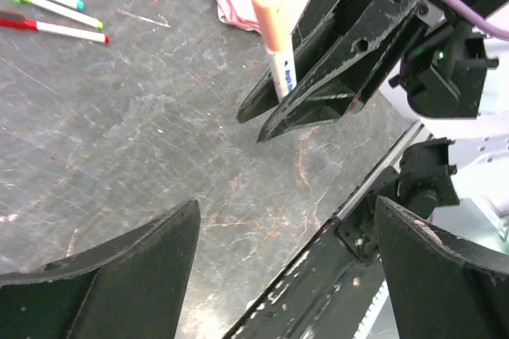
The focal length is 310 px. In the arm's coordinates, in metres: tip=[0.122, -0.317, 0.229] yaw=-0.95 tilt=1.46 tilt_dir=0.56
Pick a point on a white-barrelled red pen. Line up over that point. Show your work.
White-barrelled red pen: at (3, 18)
Going straight down, the gripper lands at: (180, 288)
Offset right in the picture ≈ -0.237 m
Offset up in the picture ≈ 0.253 m
Picture right, in the arm's axes = (cos(yaw), sin(yaw)) = (cos(-0.95), sin(-0.95)) = (0.582, -0.813)
Picture up, in the arm's axes = (-sin(yaw), cos(yaw)) = (0.813, 0.582)
Move = offset right * picture right + offset up * picture up = -0.237 * (0.582, -0.813) + 0.253 * (0.813, 0.582) = (0.068, 0.340) m
Target = tip + move = (0.122, -0.317) + (0.068, 0.340) = (0.190, 0.023) m
Length of the move = sqrt(0.068^2 + 0.340^2) = 0.347 m
Lined up to begin with (within 0.02 m)? 0.347 >= 0.02, so no
